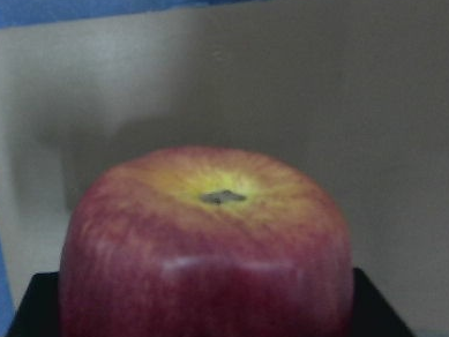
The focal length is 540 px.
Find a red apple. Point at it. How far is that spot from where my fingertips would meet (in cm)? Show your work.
Where the fingertips would meet: at (194, 289), depth ≈ 16.0 cm
Red apple: at (208, 269), depth ≈ 11.0 cm
Forward = object depth - fingertip depth = 11.0 - 16.0 = -5.0 cm
Right of the fingertips ≈ -0.1 cm
Down from the fingertips ≈ -2.2 cm
Straight-line distance = √(forward² + right² + down²) = √((-5.0)² + (-0.1)² + (-2.2)²) = 5.5 cm
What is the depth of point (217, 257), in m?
0.111
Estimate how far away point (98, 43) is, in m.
0.157
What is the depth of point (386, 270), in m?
0.178
